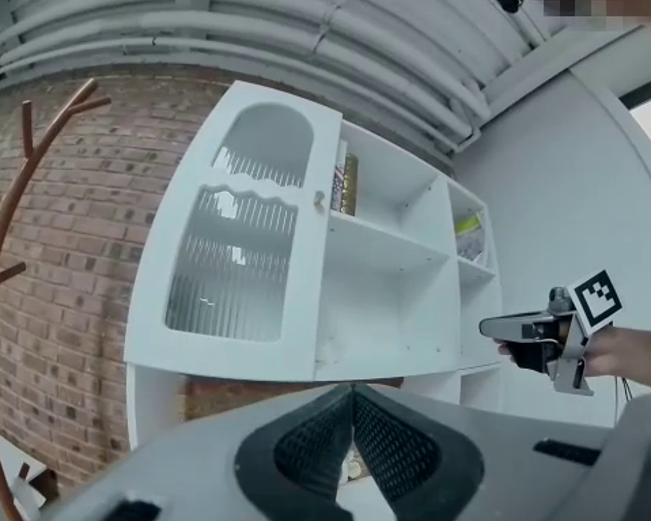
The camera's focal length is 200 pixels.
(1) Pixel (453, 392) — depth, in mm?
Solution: I'd say 417 mm.
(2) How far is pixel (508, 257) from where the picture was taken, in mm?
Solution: The depth is 852 mm.
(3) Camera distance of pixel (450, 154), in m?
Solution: Somewhere near 1.39 m.
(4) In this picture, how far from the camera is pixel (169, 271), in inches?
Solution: Approximately 11 in.
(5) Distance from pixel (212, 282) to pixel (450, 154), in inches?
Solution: That's roughly 72 in.
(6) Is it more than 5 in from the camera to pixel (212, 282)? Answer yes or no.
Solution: Yes
